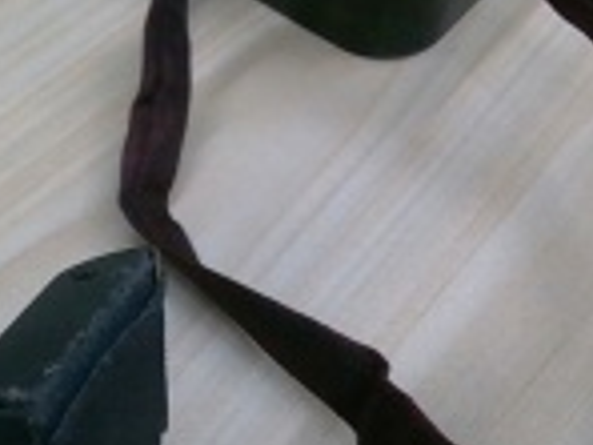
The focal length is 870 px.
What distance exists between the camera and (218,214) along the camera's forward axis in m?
0.187

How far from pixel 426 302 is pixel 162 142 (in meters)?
0.067

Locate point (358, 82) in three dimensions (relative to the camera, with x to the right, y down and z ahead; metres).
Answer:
(0.015, -0.033, 0.208)

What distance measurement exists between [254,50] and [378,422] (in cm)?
10.1

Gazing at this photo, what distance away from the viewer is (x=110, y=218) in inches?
7.35

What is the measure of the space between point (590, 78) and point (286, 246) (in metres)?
0.089

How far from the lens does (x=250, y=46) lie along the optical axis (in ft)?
0.701

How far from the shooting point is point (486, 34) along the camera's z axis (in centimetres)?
21.7

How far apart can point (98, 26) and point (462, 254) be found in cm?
10.5

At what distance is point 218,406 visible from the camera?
16.3 cm

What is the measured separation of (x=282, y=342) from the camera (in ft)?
0.544

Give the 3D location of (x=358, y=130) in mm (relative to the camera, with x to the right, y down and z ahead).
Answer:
(15, -21, 200)

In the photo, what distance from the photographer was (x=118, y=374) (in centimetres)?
8.3

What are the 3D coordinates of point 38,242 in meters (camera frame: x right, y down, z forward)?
(-0.053, 0.004, 0.183)

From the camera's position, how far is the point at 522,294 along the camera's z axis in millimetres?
177

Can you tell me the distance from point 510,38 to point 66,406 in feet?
0.570

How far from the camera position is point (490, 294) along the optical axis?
0.177 m

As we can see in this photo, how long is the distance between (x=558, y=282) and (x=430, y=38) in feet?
0.225
